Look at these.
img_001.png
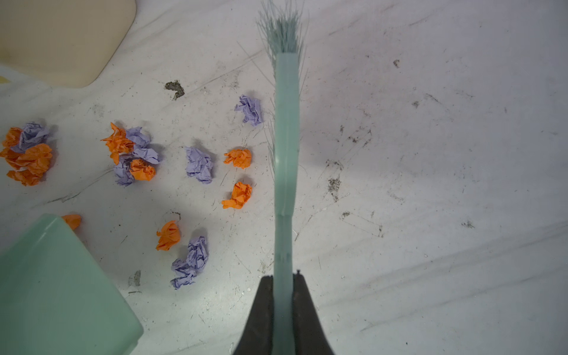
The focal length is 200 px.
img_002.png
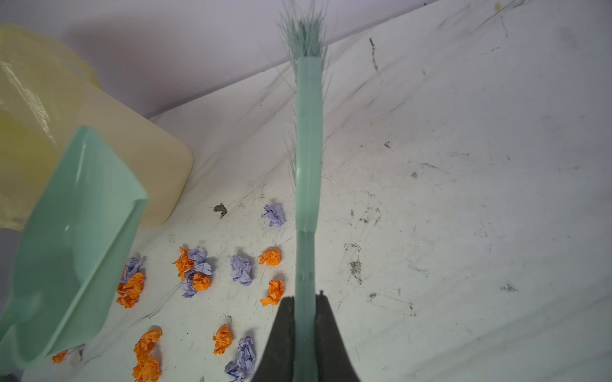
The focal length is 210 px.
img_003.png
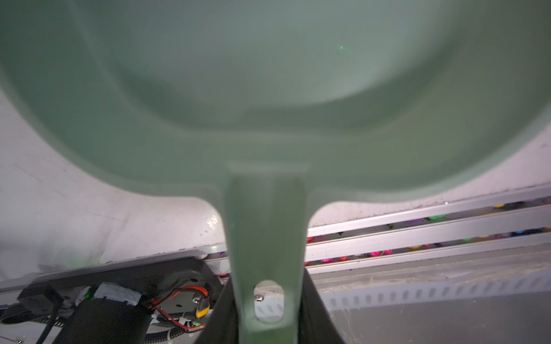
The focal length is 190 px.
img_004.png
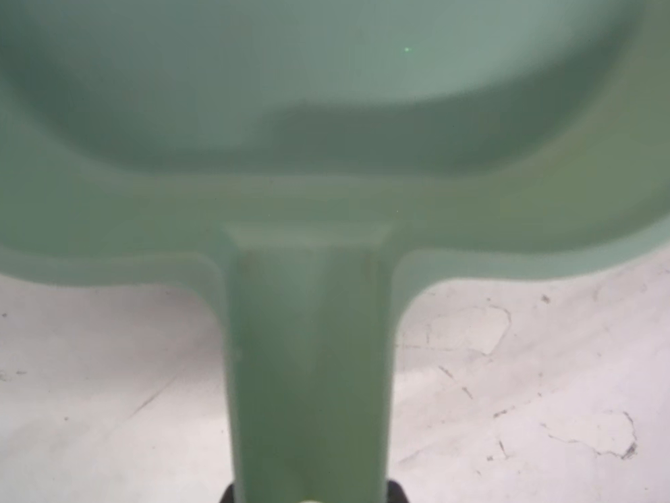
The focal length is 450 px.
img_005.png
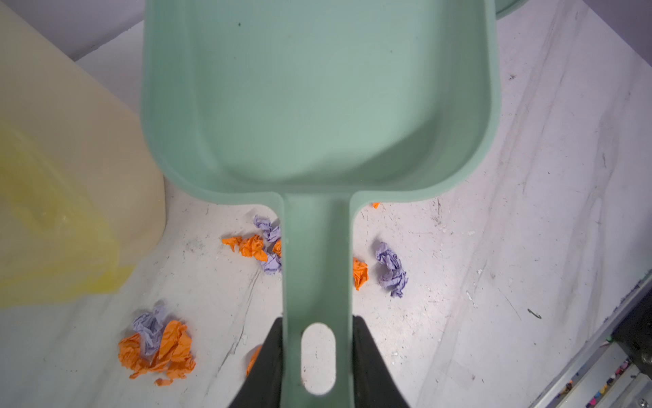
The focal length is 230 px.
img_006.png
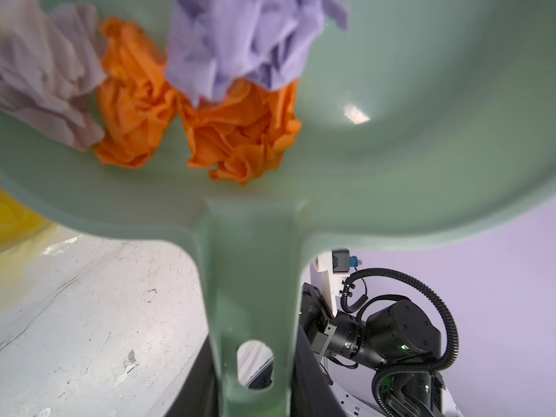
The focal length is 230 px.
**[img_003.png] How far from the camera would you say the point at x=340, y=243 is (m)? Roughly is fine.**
around 0.14 m

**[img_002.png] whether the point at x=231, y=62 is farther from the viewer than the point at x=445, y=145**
yep

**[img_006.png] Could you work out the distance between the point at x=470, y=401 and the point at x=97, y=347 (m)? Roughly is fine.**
around 0.88 m

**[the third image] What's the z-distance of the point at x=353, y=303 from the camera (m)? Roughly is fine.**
around 0.19 m

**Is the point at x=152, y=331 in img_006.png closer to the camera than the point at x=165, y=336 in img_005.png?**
nope

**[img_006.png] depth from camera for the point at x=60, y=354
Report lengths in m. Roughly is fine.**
around 0.27 m

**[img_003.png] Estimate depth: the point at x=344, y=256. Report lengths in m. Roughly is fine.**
around 0.16 m

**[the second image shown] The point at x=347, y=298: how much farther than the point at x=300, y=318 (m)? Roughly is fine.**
around 0.20 m

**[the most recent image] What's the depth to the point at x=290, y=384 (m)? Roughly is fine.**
around 0.07 m

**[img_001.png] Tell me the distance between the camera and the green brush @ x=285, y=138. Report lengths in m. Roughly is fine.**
around 0.08 m

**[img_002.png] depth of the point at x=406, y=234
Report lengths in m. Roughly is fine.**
around 0.27 m

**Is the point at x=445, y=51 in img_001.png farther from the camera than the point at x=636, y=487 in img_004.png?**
yep

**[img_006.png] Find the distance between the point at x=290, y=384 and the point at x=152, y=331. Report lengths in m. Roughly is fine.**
around 0.39 m

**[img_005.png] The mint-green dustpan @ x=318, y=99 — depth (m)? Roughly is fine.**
around 0.12 m

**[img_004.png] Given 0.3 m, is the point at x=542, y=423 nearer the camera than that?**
yep

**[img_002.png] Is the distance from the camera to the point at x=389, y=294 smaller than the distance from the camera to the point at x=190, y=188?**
yep

